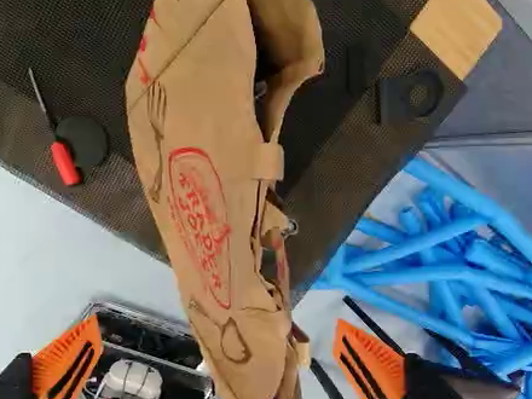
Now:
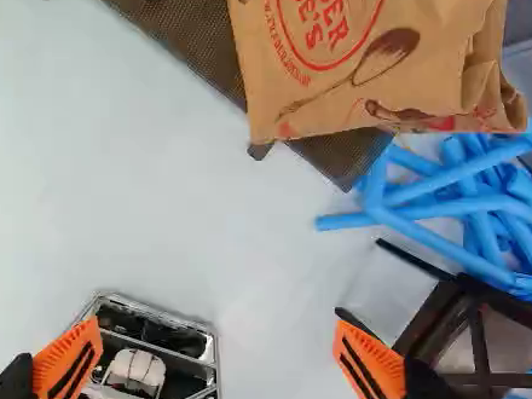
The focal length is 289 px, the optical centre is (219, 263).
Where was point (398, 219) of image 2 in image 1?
[358, 286]
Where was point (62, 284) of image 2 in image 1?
[43, 343]
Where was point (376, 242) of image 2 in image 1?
[343, 300]
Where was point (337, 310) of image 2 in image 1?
[310, 361]
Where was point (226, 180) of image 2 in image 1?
hidden
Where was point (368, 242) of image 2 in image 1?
[336, 299]
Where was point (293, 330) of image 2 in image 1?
hidden
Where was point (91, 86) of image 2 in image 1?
hidden
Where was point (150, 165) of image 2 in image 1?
hidden
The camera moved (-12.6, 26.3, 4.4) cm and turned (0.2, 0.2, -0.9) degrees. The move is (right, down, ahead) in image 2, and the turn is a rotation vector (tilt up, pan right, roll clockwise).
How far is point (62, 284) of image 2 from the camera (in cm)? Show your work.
Match in image 1: (43, 343)
Lens distortion: small
With the camera's turn undone = (43, 343) rotated by (-0.2, -0.2, 0.9) degrees = (40, 341)
Disparity in y = 341 − 284 = 57 px
Pixels from centre = 341 − 263 = 78 px
Depth = (focal length × move down − pixels from centre × move ahead) / disparity = (289 × 26.3 − 78 × 4.4) / 57 = (7600.7 − 343.2) / 57 = 7257.5 / 57 = 127.3 cm
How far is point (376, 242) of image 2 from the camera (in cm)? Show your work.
Match in image 1: (343, 300)
Lens distortion: small
With the camera's turn undone = (343, 300) rotated by (-0.2, -0.2, 0.9) degrees = (341, 303)
Disparity in y = 303 − 242 = 61 px
Pixels from centre = 303 − 263 = 40 px
Depth = (focal length × move down − pixels from centre × move ahead) / disparity = (289 × 26.3 − 40 × 4.4) / 61 = (7600.7 − 176) / 61 = 7424.7 / 61 = 121.7 cm
